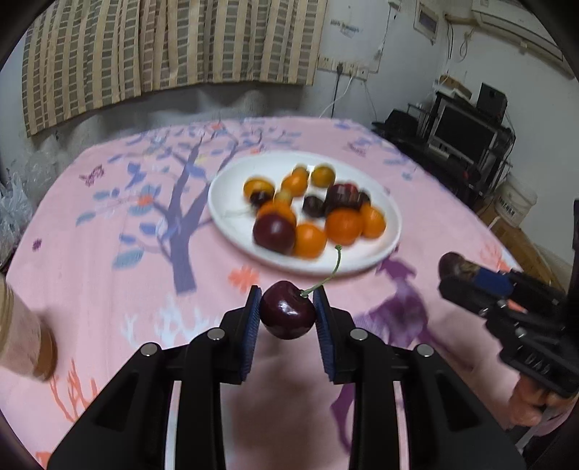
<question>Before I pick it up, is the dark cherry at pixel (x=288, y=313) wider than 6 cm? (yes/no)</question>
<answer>no</answer>
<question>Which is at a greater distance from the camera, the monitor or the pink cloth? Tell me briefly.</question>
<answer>The monitor.</answer>
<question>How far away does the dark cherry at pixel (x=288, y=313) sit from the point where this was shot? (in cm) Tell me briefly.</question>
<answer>10.2 cm.</answer>
